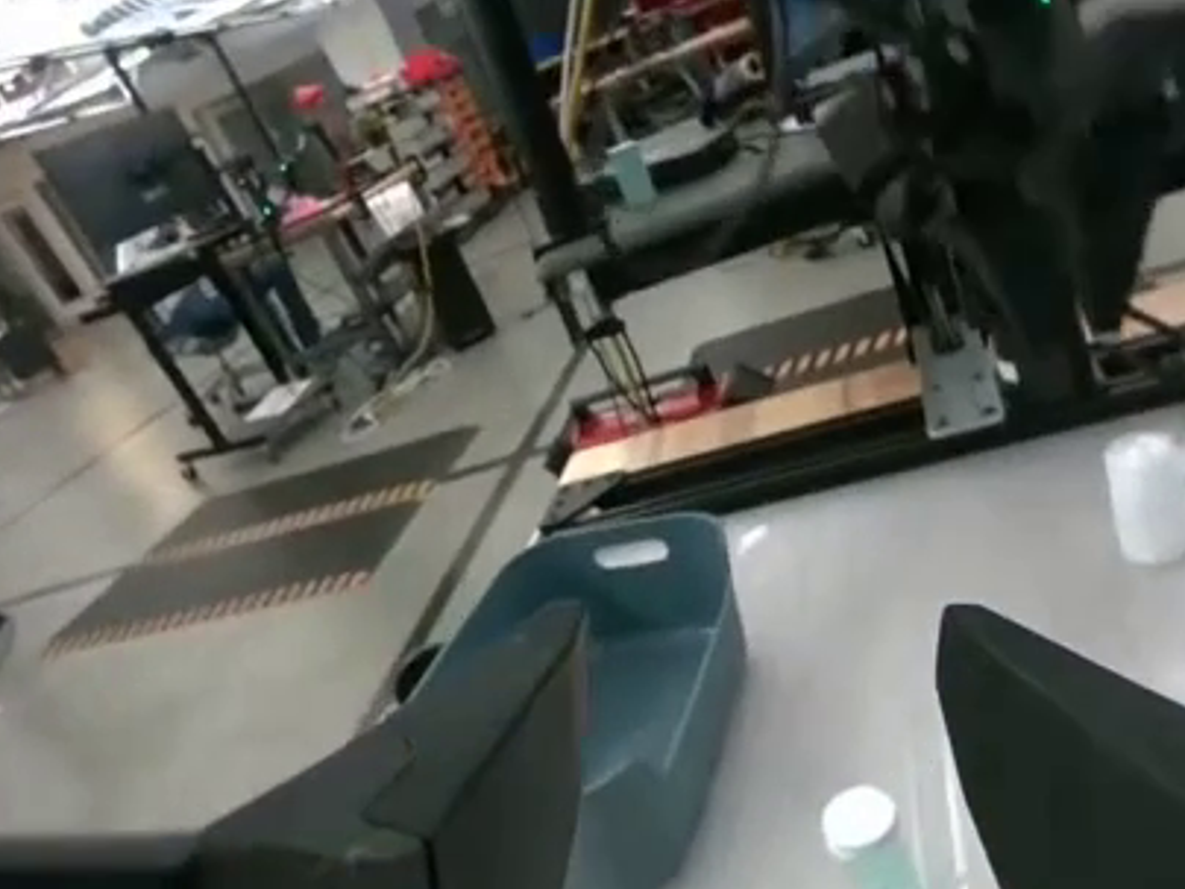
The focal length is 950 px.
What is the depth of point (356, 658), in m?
2.46
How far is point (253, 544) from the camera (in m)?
3.38
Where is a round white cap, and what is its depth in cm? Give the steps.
Location: (860, 814)
Endpoints: (825, 835), (893, 801)
Span in pixels = sqrt((893 - 825)^2 + (835 - 801)^2) = 76 px
True span: about 2.7 cm
Depth = focal length * true span / span in pixels = 950 * 2.7 / 76 = 33.8 cm
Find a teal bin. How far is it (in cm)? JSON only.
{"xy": [646, 570], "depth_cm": 55.0}
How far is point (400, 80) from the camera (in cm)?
477.6
